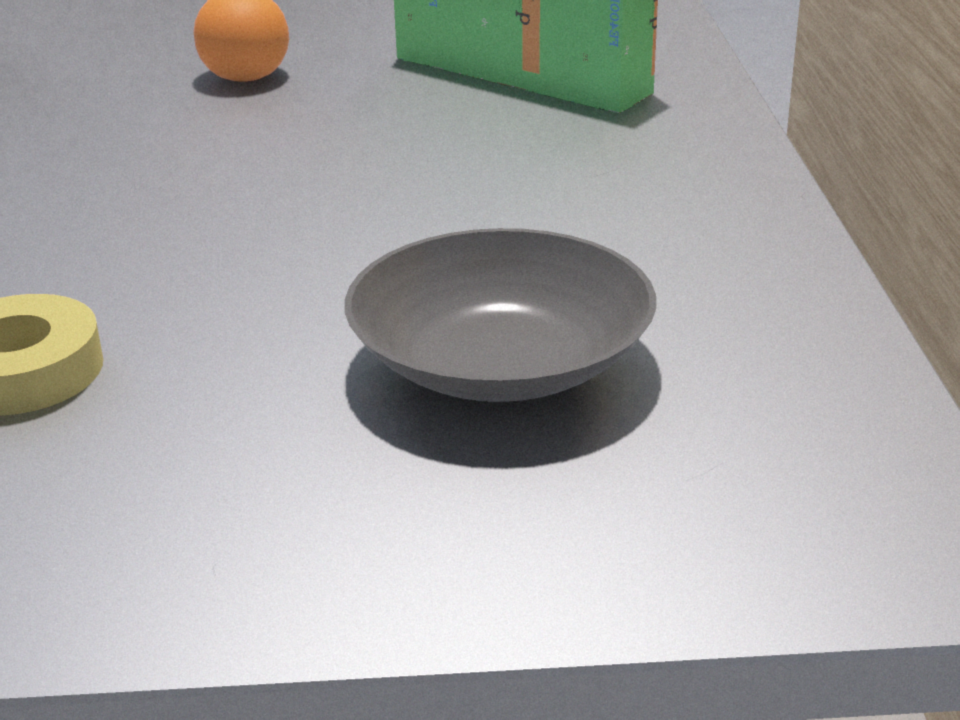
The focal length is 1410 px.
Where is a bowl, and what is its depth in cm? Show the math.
Location: (500, 311)
Edge pixels: (345, 315), (653, 315)
Apparent span = 653 - 345 = 308 px
Actual span ≈ 12.8 cm
Depth = focal length * actual span / apparent span = 1410 * 12.8 / 308 = 58.6 cm
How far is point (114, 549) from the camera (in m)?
0.508
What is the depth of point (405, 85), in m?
0.904
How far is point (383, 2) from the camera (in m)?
1.054
